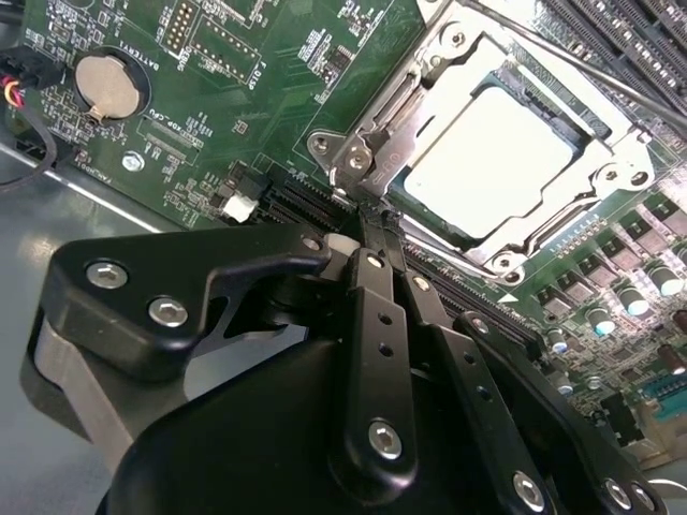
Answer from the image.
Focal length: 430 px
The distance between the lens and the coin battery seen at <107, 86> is 133 mm.
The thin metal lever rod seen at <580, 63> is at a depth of 124 mm.
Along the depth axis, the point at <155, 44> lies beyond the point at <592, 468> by 49 mm.
